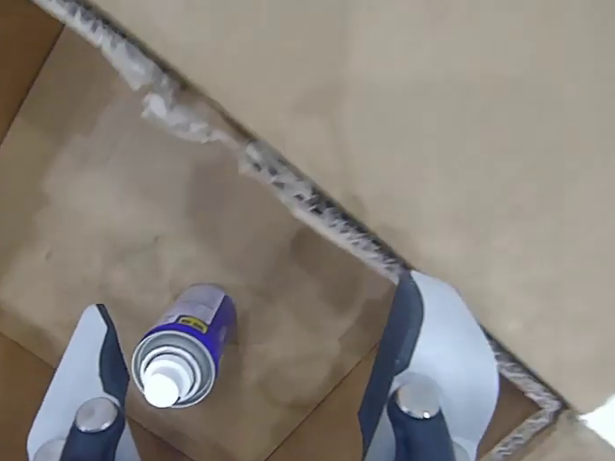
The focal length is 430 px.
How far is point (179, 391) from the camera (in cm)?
20.4
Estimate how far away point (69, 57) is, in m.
0.259
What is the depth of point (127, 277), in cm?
30.0
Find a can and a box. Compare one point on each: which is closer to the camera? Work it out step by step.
Can: pixel (184, 345), depth ≈ 20.9 cm
Box: pixel (424, 35), depth ≈ 10.8 cm
Compare the depths: 10.8 < 20.9
Closer to the camera: box
